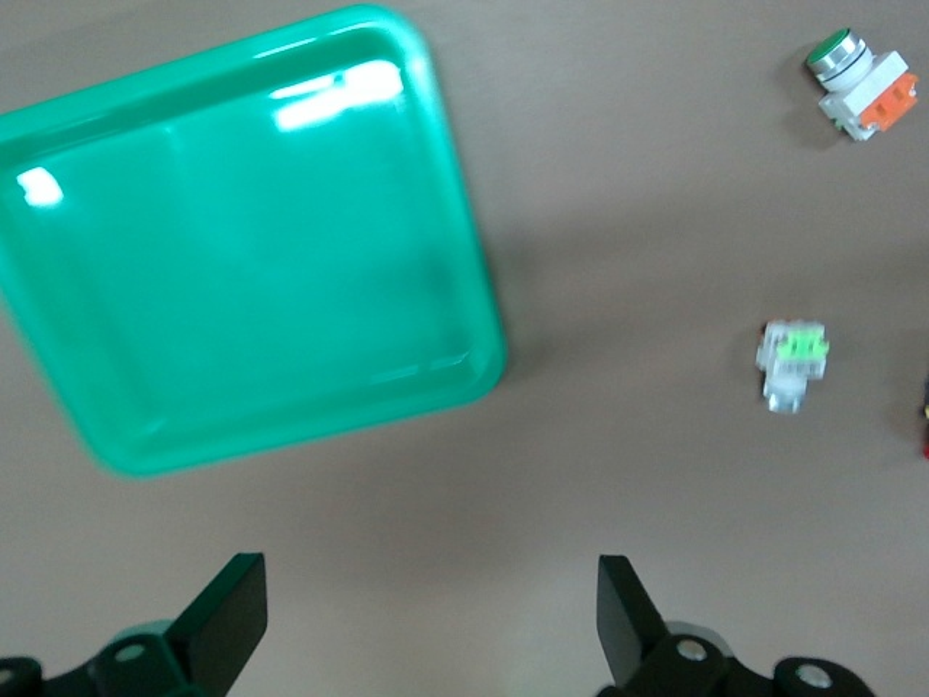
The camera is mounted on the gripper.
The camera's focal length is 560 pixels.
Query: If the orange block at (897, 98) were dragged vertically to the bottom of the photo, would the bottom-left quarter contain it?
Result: no
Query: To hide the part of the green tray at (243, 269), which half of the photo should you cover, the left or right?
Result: left
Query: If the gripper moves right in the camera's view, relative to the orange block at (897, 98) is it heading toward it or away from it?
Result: toward it
